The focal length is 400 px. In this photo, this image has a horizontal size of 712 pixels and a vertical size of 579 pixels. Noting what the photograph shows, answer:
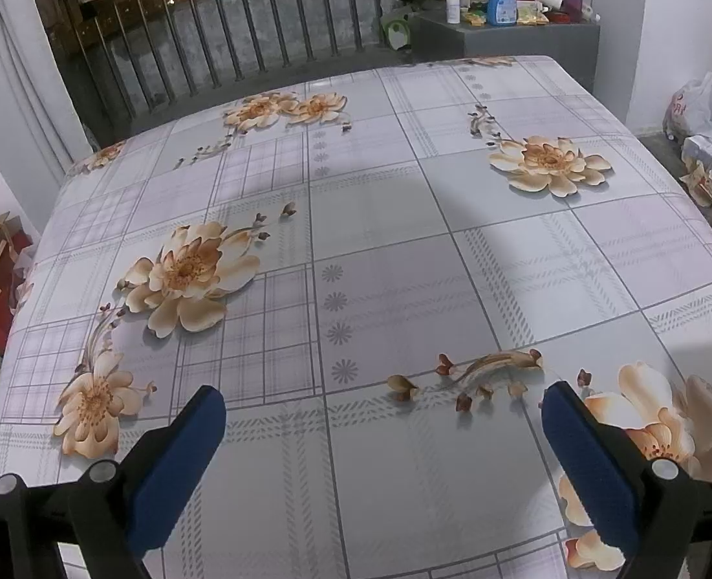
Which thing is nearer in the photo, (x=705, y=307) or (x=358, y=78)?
(x=705, y=307)

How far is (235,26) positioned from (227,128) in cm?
205.0

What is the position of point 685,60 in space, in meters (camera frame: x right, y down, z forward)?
(1.184, -0.838, 0.882)

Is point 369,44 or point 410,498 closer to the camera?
point 410,498

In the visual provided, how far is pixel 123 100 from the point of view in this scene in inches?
79.14

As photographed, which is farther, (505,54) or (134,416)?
(505,54)

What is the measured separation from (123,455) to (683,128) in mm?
1696

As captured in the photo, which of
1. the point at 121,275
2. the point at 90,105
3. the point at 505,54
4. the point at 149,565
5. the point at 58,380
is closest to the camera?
the point at 149,565

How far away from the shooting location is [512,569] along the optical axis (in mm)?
130

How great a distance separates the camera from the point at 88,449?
0.202 meters

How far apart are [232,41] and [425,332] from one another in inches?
95.26

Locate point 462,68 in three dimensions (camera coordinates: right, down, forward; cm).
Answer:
(13.4, -28.9, 44.8)

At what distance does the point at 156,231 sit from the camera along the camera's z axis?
338 mm

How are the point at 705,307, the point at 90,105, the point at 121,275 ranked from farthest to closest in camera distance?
1. the point at 90,105
2. the point at 121,275
3. the point at 705,307

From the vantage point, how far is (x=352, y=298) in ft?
0.809

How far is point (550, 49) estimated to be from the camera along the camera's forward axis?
36.57 inches

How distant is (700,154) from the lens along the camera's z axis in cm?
89.4

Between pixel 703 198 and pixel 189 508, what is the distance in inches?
55.32

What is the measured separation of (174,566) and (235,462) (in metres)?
0.070

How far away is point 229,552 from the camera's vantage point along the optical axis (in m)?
0.155

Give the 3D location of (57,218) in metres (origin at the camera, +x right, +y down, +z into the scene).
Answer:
(-0.401, -0.090, 0.412)

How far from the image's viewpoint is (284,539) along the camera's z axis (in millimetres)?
157

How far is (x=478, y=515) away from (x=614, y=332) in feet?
0.427
